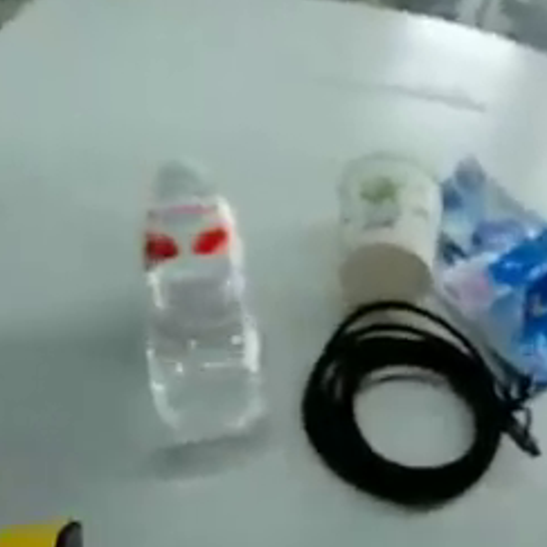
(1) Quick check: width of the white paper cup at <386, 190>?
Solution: about 5.7 cm
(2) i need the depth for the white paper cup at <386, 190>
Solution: about 27.5 cm
